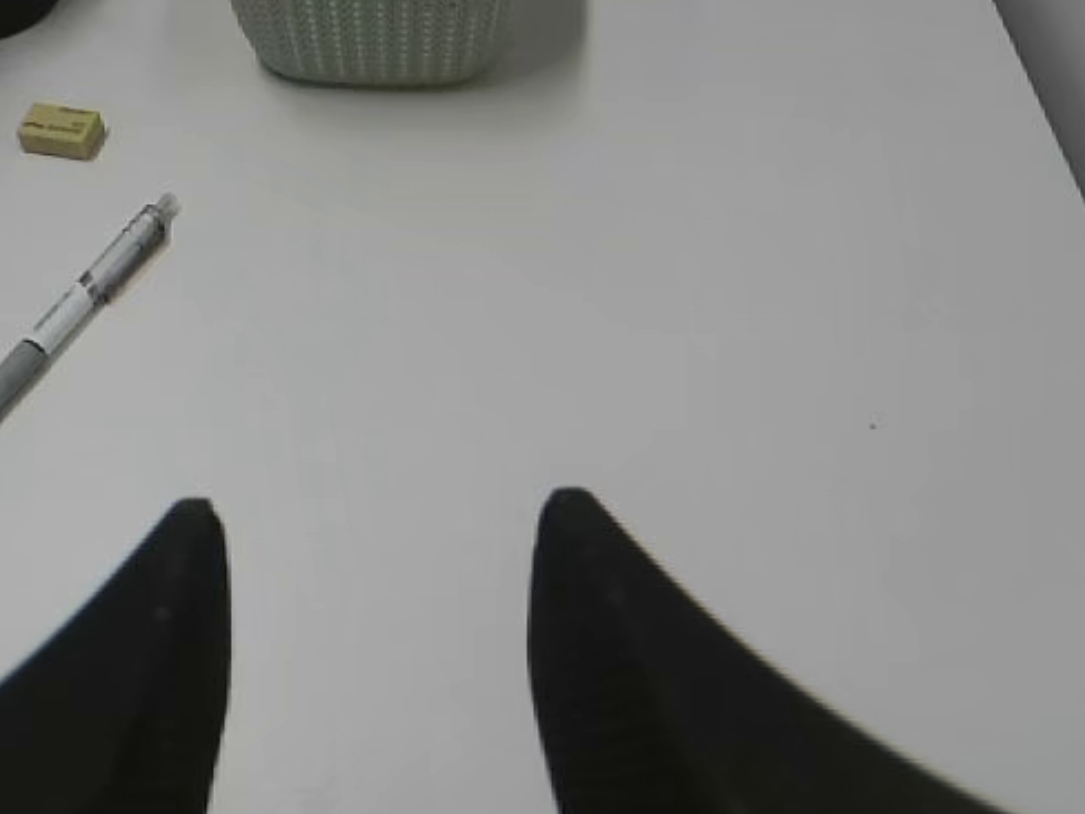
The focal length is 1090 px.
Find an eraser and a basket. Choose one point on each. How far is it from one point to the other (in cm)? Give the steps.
Eraser: at (50, 132), depth ≈ 48.9 cm
Basket: at (327, 16), depth ≈ 48.1 cm
Offset across the image ≈ 13.4 cm
Depth offset = 48.9 - 48.1 = 0.8 cm
Total distance = sqrt(offset across the image^2 + depth offset^2) = sqrt(13.4^2 + 0.8^2) = 13.4 cm
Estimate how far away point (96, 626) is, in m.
0.090
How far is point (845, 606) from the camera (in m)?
0.357
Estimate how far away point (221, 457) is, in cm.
39.5
